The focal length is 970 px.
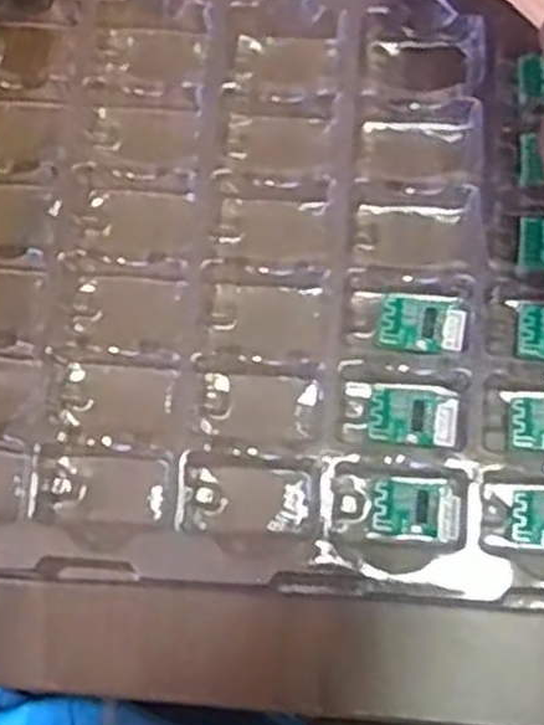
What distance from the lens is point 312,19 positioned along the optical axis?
32.5cm

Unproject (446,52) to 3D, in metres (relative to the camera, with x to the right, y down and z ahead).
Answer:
(0.060, -0.107, 0.334)

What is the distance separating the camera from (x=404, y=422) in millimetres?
306

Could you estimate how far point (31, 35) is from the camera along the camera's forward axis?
34.3 cm

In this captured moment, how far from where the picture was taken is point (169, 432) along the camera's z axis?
1.032 ft

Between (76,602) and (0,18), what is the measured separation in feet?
0.669

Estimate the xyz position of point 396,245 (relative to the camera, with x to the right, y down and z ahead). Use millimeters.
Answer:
(42, -39, 323)

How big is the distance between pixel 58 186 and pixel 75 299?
1.55 inches

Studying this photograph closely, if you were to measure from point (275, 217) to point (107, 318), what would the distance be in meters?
0.065

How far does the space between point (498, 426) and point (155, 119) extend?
6.13 inches

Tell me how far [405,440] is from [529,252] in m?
0.074

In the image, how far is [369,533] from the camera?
0.987 ft

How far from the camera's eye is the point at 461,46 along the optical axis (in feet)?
1.084

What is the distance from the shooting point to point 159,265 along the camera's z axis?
307mm

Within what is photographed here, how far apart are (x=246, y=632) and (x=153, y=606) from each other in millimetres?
31

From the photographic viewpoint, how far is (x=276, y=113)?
329 mm

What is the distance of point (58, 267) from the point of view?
1.042ft

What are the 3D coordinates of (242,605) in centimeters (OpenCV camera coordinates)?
(-0.9, 7.6, 30.5)
